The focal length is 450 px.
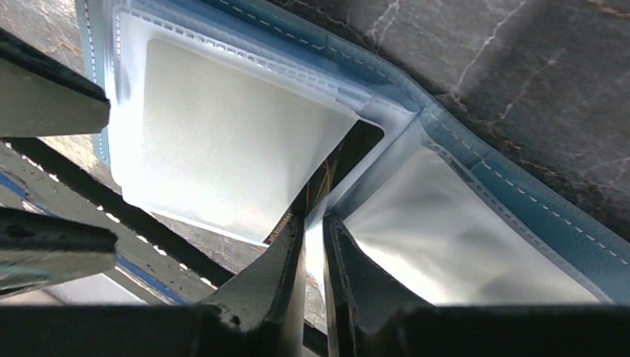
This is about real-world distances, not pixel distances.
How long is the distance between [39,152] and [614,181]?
27.0 cm

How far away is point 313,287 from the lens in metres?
0.197

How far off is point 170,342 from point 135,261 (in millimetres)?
293

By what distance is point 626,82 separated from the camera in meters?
0.078

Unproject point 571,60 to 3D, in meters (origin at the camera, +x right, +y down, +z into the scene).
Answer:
(0.046, -0.021, 0.080)

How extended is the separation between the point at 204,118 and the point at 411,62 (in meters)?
0.057

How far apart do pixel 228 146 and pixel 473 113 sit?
0.218ft

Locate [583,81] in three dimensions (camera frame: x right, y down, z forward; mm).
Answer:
(49, -18, 81)

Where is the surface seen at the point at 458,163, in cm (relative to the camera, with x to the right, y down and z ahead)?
(3.3, -0.4, 10.5)

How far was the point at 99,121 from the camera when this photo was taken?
0.364 feet

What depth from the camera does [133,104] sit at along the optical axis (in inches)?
4.98

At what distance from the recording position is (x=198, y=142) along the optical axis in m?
0.131

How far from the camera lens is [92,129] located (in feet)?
0.371

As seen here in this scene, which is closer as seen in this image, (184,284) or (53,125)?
(53,125)

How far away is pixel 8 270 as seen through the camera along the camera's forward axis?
0.082 meters

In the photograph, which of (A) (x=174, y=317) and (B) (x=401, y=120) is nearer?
(A) (x=174, y=317)

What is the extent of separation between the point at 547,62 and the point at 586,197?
3.5cm

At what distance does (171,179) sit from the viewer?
0.491 feet

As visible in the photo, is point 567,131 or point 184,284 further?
point 184,284

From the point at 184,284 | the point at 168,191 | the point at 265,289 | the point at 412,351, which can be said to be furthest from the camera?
the point at 184,284

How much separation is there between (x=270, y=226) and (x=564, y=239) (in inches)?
3.44

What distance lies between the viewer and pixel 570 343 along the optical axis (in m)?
0.031

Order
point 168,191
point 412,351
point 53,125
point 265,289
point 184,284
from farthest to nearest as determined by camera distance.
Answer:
point 184,284, point 168,191, point 53,125, point 265,289, point 412,351
